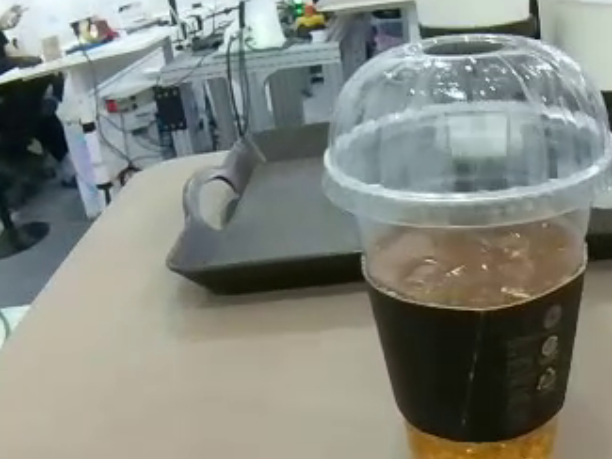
Question: How far are the spot at (x=317, y=111) and the spot at (x=208, y=254) from each other, in inches? No need to be exact.
Answer: 90

Question: How far are the spot at (x=183, y=128) and the spot at (x=509, y=198) from each other, in inches? No need to be exact.
Answer: 90

Question: How far are the spot at (x=68, y=269) and the spot at (x=134, y=94) from each other, in inches? No need to be exact.
Answer: 99

Question: At what distance from the camera does the spot at (x=208, y=254) appear, in inches? No need to be exact.
Answer: 19

Question: In terms of depth, which comes first from the camera: the spot at (x=164, y=226) or the spot at (x=134, y=94)?
Answer: spot at (x=164, y=226)

Question: Need depth of the spot at (x=183, y=128) from the camera. [inches] No need to be exact.
Answer: 93

Question: What's the camera depth reading for the spot at (x=509, y=198), in inches? No need to be exact.
Answer: 7

Question: Is the spot at (x=68, y=269) located more distant from the camera compared to the spot at (x=317, y=111)?
Answer: No

